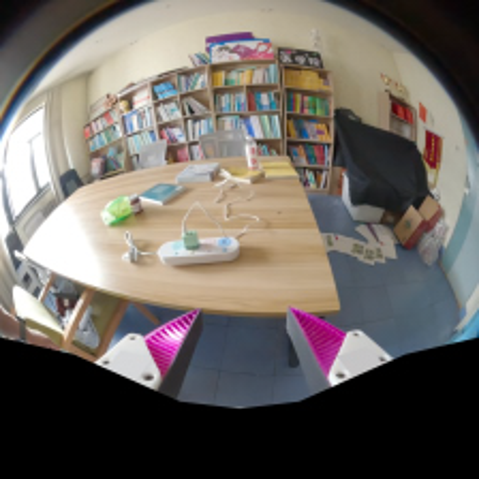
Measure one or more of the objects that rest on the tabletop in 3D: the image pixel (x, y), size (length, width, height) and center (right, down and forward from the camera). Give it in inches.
- white power strip: [210, 249], [9.2, 2.7, 1.6], [-4.6, 1.6, 20.9] in

